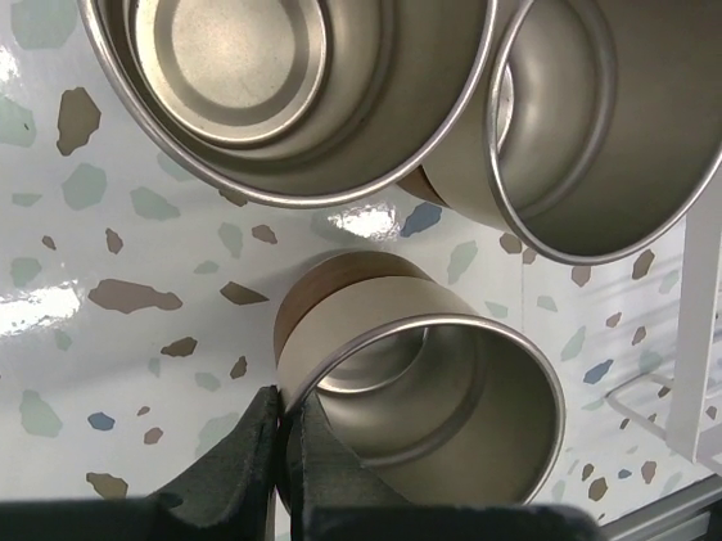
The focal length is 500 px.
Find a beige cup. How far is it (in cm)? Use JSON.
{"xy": [446, 401], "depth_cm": 17.3}
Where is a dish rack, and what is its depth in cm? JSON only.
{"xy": [694, 392], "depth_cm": 21.2}
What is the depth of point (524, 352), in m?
0.128
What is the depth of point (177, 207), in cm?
17.2
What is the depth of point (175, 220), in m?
0.174
